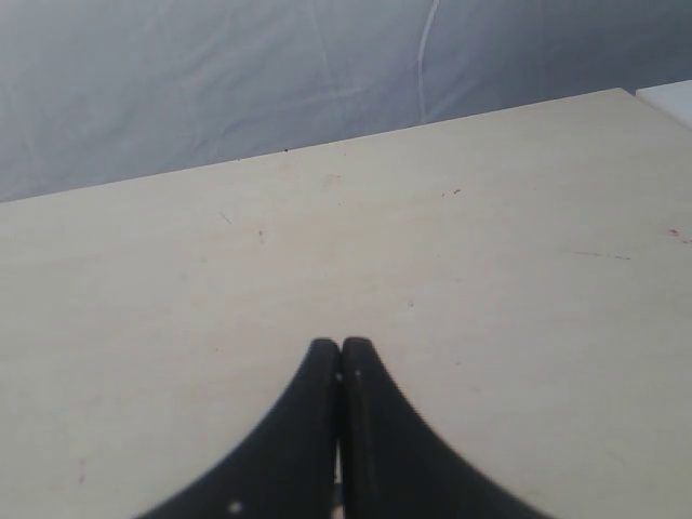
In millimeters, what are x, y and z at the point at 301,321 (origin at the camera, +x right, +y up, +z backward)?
(-33, -63, -399)

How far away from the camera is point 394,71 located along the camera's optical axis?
694 millimetres

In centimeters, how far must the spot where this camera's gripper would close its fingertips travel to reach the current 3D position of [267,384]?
25.0

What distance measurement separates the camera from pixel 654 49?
0.692 metres

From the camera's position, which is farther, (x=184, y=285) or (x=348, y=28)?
(x=348, y=28)

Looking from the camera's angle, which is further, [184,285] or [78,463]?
[184,285]

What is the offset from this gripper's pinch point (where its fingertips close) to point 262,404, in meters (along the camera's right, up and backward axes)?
(-0.052, -0.075, -0.223)

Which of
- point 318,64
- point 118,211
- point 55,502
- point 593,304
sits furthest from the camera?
point 318,64

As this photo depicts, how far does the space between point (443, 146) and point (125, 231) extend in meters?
0.351

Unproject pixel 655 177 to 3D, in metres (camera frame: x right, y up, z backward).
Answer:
(0.272, 0.052, -0.471)

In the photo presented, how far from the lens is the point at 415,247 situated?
0.449m

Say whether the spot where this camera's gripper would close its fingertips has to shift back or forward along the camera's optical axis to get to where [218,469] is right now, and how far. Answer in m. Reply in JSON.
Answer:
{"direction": "back", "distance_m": 0.051}

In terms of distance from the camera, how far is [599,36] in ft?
2.228

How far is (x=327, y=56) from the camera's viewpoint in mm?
678

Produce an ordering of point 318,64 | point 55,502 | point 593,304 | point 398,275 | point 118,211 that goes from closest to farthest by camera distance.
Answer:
point 55,502 < point 593,304 < point 398,275 < point 118,211 < point 318,64

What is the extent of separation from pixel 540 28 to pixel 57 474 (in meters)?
0.675

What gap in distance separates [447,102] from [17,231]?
0.544 m

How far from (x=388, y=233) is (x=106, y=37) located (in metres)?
0.441

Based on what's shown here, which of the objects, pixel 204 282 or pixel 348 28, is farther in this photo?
pixel 348 28

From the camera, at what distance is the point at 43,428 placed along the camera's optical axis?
0.358 metres

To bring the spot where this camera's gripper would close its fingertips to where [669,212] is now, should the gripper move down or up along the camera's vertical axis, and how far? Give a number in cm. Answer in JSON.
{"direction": "up", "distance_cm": 5.2}

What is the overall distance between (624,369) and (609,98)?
0.403 metres

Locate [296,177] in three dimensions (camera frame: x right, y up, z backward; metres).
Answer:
(-0.053, 0.066, -0.589)

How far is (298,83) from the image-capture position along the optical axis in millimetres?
696

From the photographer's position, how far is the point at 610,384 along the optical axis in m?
0.312

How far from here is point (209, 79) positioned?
0.687 metres

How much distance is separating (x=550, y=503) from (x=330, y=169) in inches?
15.92
